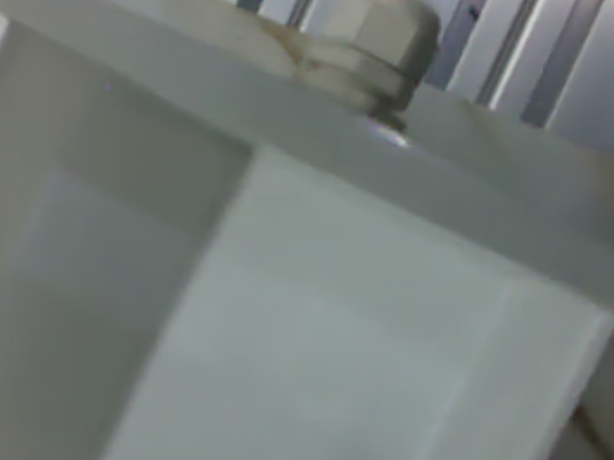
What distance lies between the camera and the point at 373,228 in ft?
1.025

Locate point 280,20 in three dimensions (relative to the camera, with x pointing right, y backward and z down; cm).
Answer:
(-1.0, -42.5, -8.3)

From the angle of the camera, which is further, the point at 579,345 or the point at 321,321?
the point at 321,321

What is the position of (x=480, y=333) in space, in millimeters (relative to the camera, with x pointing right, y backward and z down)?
(48, -306, 29)

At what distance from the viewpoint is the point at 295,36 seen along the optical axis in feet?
1.377

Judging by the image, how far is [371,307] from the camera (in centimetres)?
31.2

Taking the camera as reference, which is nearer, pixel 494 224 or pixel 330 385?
pixel 494 224

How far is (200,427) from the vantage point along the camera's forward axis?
1.035 feet

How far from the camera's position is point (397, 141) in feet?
0.788

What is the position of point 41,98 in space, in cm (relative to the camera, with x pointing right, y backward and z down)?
(-7.1, -28.0, -3.5)

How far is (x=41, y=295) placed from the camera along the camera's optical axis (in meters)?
0.316

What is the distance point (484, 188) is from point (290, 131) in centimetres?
4.4

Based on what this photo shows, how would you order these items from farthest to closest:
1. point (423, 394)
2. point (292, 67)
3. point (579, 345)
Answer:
point (292, 67)
point (423, 394)
point (579, 345)

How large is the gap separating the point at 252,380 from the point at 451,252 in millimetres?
69

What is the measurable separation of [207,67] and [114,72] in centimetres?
2.1

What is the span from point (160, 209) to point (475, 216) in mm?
113

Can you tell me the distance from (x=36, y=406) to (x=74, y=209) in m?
0.061

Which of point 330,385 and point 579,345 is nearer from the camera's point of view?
point 579,345

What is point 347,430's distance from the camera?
1.023 feet

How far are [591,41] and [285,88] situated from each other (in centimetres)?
22.0

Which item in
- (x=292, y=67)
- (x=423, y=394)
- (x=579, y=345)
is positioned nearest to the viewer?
(x=579, y=345)

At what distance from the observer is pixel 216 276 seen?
31.7 cm

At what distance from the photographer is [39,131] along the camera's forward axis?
0.963ft
